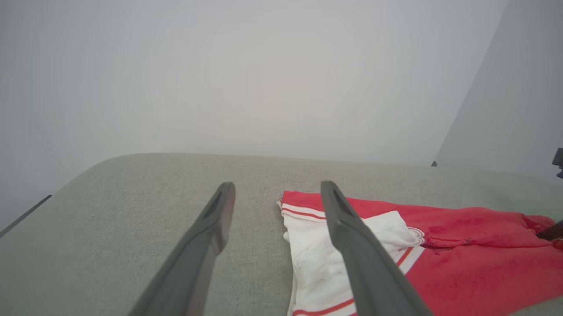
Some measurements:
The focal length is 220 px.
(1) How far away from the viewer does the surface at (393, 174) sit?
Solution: Approx. 16.2 in.
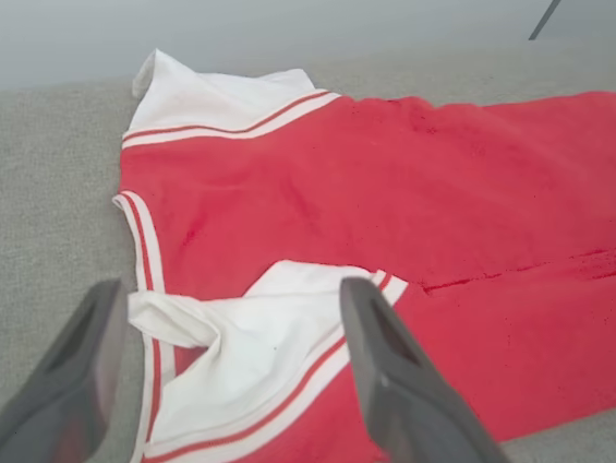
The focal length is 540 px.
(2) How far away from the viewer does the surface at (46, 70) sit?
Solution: Approx. 24.0 in.
